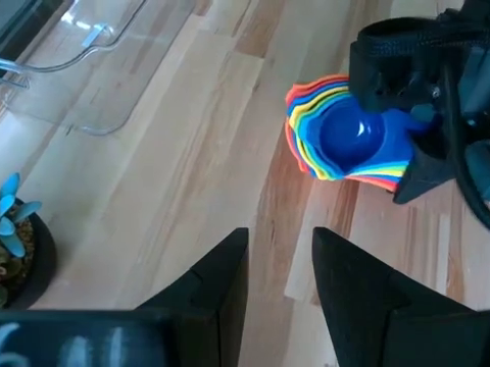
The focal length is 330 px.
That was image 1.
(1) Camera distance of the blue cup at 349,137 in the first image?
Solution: Roughly 254mm
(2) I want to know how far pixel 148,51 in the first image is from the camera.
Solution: Roughly 394mm
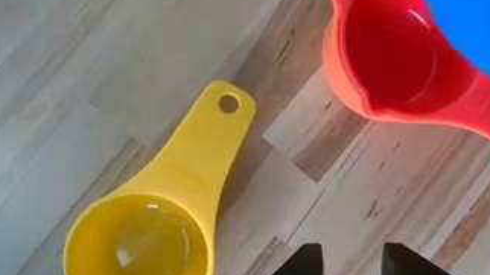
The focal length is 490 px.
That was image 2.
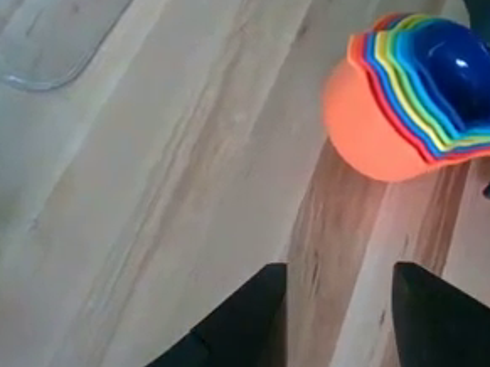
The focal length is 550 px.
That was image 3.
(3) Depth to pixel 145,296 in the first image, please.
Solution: Roughly 278mm
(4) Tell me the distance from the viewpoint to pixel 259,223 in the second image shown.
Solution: Roughly 293mm
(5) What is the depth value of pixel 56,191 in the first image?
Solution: Roughly 320mm
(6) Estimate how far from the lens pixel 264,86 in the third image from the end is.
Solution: Roughly 370mm
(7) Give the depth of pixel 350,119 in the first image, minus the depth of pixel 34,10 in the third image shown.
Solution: -130mm
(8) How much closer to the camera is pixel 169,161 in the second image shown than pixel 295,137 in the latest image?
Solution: 80mm
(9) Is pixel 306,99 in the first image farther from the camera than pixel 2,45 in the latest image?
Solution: No
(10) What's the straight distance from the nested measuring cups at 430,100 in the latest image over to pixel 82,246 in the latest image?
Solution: Roughly 199mm
